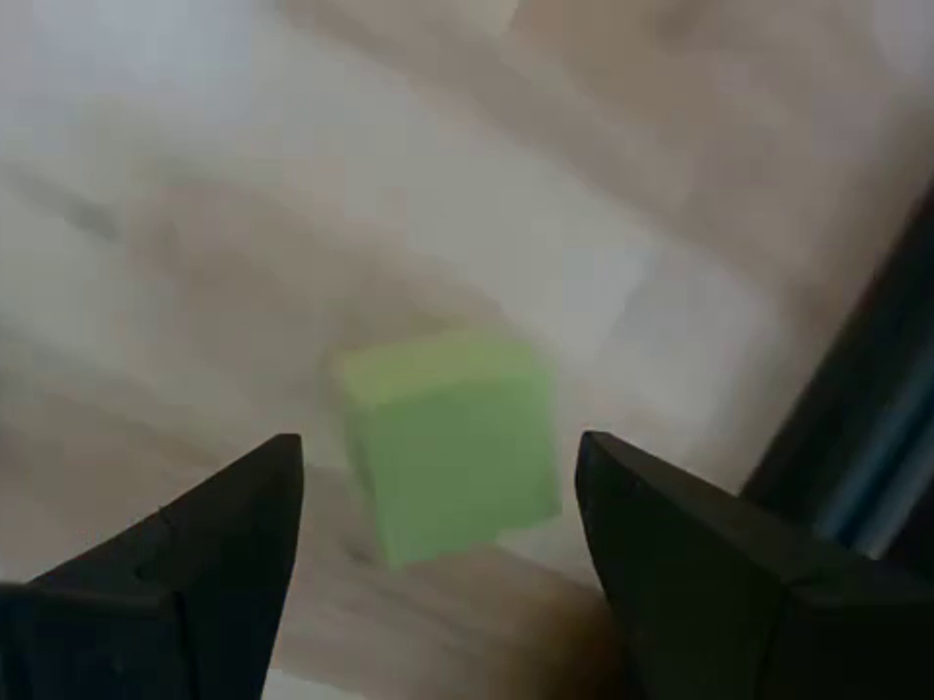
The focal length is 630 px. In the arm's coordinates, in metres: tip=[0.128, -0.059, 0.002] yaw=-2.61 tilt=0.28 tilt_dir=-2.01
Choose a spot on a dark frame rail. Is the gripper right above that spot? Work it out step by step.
Dark frame rail: pixel (903, 420)
Where the gripper would land: (446, 462)
Gap right in the image ≈ 0.094 m
Gap up in the image ≈ 0.002 m
Image right, in the arm's axes = (cos(yaw), sin(yaw)) = (cos(-2.61), sin(-2.61)) = (-0.862, -0.507)
Image up, in the arm's axes = (-sin(yaw), cos(yaw)) = (0.507, -0.862)
Move = gap right · image right + gap up · image up = 0.094 · (-0.862, -0.507) + 0.002 · (0.507, -0.862) = (-0.080, -0.049) m
New position = tip + move = (0.128, -0.059) + (-0.080, -0.049) = (0.048, -0.108) m
Distance to move = √((-0.080)² + (-0.049)²) = 0.094 m
Lined up (within 0.02 m)? 0.094 ≥ 0.02, so no
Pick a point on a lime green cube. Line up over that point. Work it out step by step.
Lime green cube: pixel (448, 446)
Where the gripper would land: (446, 462)
Gap right in the image ≈ -0.004 m
Gap up in the image ≈ 0.008 m
Image right, in the arm's axes = (cos(yaw), sin(yaw)) = (cos(-2.61), sin(-2.61)) = (-0.862, -0.507)
Image up, in the arm's axes = (-sin(yaw), cos(yaw)) = (0.507, -0.862)
Move = gap right · image right + gap up · image up = -0.004 · (-0.862, -0.507) + 0.008 · (0.507, -0.862) = (0.008, -0.005) m
New position = tip + move = (0.128, -0.059) + (0.008, -0.005) = (0.136, -0.064) m
Distance to move = √(0.008² + (-0.005)²) = 0.009 m
Lined up to begin with (within 0.02 m)? 0.009 < 0.02, so yes
